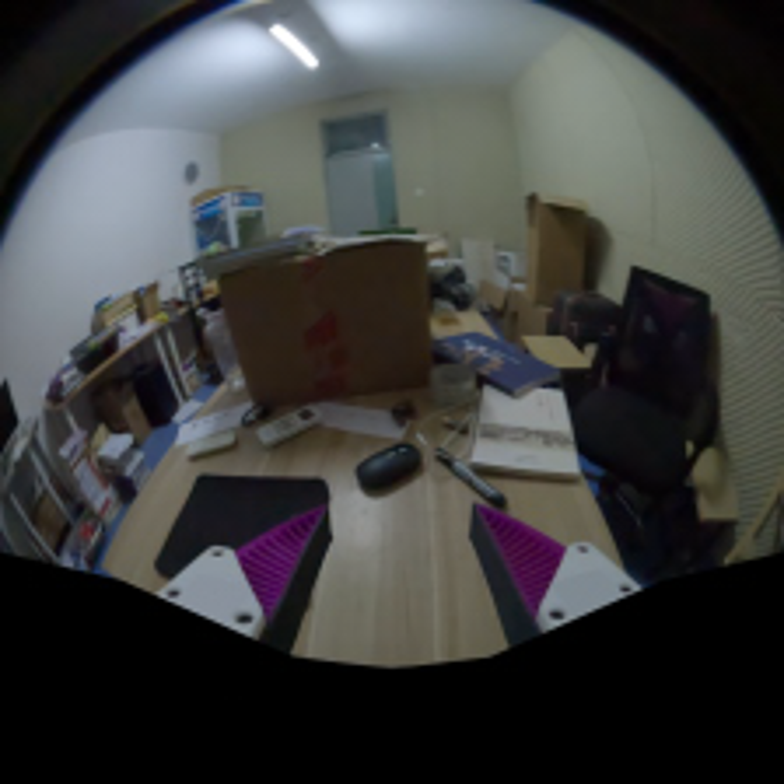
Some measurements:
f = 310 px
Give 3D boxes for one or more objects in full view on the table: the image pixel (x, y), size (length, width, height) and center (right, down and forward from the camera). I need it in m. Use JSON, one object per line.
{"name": "black computer mouse", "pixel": [397, 463], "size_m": [0.098, 0.043, 0.032], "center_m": [-0.002, 0.113, 0.444]}
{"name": "black marker pen", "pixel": [446, 460], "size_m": [0.143, 0.020, 0.016], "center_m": [0.109, 0.126, 0.421]}

